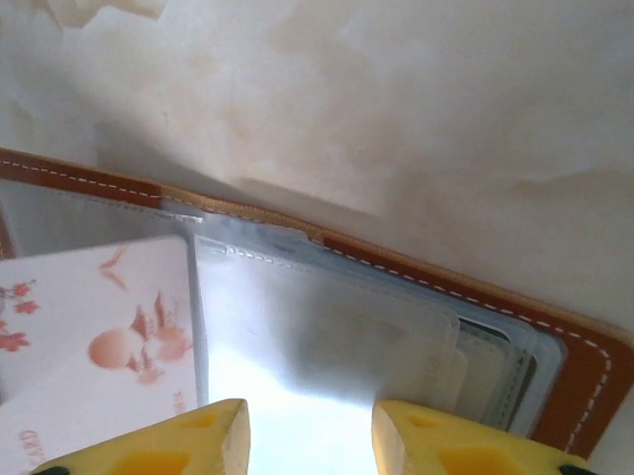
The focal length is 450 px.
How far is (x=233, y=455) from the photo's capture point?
7.7 centimetres

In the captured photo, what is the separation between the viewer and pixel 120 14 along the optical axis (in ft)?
0.330

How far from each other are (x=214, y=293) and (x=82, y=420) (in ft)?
0.151

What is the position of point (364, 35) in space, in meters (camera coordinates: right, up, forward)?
(0.008, 0.034, 0.075)

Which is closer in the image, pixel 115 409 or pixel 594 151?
pixel 594 151

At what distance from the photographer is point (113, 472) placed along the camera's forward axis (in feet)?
0.210

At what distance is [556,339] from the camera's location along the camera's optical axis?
0.074 meters

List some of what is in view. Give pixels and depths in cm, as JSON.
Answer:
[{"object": "floral credit card", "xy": [75, 349], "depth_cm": 9.8}, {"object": "pockets", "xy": [323, 337], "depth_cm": 9.1}]

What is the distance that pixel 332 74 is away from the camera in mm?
81

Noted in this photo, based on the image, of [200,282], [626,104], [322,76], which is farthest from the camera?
[200,282]

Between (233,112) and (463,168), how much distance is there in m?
0.049

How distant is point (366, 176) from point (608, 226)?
1.57 inches

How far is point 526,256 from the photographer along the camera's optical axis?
0.246ft

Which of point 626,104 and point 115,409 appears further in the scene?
point 115,409

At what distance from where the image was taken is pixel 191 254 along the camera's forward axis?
10.1cm

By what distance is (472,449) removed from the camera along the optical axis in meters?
0.069

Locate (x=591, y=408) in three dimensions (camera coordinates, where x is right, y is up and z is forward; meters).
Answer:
(0.046, -0.029, 0.074)
